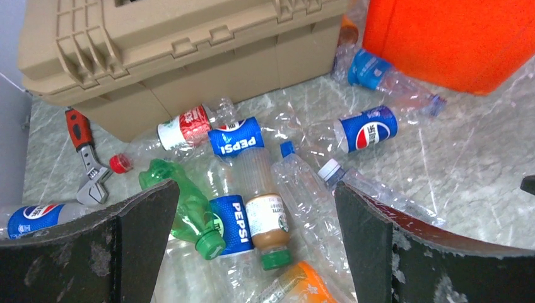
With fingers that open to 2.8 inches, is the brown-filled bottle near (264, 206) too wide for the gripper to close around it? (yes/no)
no
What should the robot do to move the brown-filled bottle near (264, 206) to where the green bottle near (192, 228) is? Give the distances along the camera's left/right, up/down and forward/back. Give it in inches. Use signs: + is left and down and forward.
3.3, 0.7, -1.9
